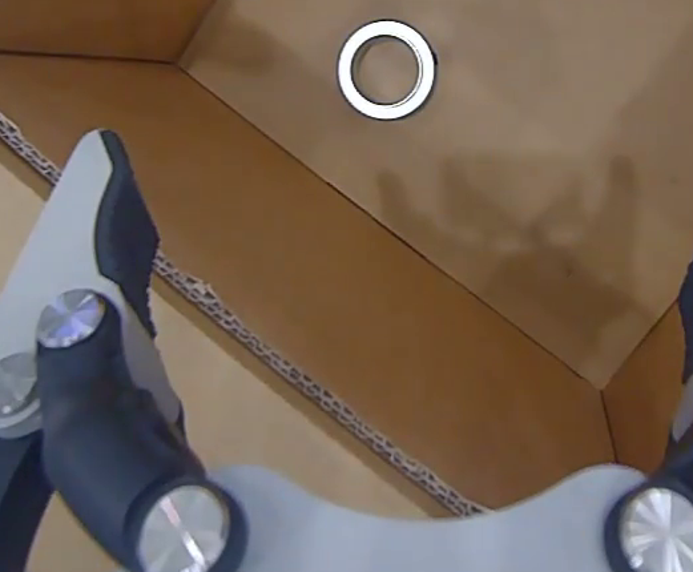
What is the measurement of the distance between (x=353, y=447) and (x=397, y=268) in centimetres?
12.0

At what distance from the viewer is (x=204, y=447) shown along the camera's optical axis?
0.689 ft

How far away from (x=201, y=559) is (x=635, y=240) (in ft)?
0.929

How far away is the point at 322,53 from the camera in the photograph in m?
0.322

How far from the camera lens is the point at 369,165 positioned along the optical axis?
0.332 m

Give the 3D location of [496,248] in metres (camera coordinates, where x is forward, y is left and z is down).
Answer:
(0.324, -0.074, -0.018)

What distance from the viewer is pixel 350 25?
313mm

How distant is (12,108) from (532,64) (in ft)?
0.713

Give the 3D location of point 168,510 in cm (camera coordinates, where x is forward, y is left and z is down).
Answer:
(6.8, 1.6, 2.0)

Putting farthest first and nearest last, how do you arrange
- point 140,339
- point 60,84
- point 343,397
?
point 60,84
point 343,397
point 140,339

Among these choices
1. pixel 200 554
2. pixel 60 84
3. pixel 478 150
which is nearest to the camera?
pixel 200 554

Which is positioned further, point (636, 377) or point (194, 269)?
point (636, 377)

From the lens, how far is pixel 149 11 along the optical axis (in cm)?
29.5

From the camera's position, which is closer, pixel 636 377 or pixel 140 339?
pixel 140 339

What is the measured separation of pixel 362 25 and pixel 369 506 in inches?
8.64

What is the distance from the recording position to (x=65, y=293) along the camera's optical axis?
0.311 ft

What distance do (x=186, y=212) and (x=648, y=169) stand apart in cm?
20.9

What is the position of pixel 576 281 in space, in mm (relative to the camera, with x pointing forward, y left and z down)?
(316, -112, 0)

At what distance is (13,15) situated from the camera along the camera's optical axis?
9.31 inches

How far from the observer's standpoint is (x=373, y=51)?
1.022 feet

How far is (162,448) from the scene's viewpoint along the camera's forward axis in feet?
0.264

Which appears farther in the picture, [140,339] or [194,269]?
[194,269]

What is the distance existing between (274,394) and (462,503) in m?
0.063
